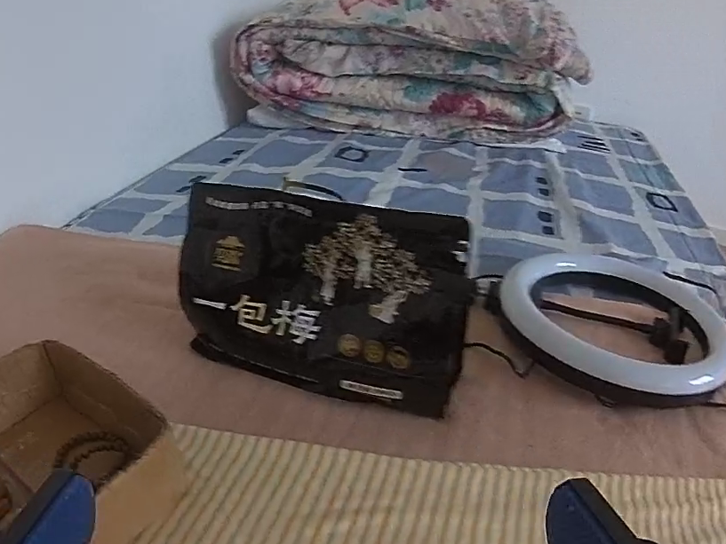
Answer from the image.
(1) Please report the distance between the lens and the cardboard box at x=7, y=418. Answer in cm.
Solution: 38.5 cm from the camera.
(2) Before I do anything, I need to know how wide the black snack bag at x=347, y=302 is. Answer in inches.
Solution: Roughly 5.9 in.
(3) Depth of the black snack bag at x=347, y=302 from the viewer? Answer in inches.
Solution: The black snack bag at x=347, y=302 sits about 15.9 in away.
